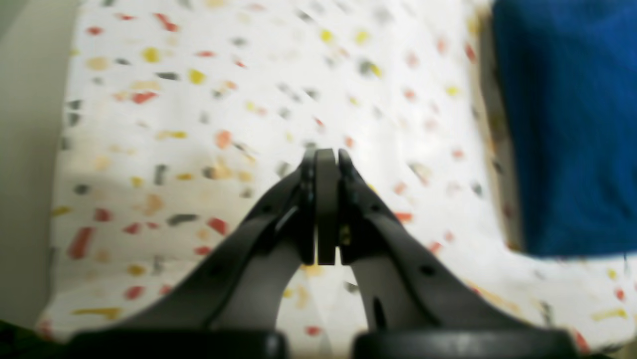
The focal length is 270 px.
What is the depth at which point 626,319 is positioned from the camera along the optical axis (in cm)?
15.5

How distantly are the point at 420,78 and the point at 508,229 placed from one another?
0.117 metres

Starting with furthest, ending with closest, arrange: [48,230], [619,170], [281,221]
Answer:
[48,230], [619,170], [281,221]

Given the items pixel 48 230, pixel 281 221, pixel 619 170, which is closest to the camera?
pixel 281 221

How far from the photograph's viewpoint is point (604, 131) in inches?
6.36

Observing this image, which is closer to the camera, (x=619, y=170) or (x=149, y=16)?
(x=619, y=170)

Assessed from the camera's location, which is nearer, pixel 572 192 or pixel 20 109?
pixel 572 192

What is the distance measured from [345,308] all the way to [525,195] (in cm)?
13.6

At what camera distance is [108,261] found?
0.175 metres

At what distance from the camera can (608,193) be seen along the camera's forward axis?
16.0 cm

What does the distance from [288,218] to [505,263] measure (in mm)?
157

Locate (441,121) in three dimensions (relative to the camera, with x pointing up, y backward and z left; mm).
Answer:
(41, -185, -82)

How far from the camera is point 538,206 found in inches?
6.61

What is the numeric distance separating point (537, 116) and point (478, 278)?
0.359ft

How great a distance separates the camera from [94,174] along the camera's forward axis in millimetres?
181

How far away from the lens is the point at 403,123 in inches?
7.34

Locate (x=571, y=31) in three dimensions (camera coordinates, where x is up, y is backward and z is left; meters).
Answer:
(0.097, -0.171, -0.160)

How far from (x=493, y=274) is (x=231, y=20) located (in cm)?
25.3

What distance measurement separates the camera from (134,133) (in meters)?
0.190

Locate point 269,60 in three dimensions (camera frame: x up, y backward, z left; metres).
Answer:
(0.089, -0.197, 0.039)

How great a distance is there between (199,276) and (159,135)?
0.165 m

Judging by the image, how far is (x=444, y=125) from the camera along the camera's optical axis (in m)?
0.185
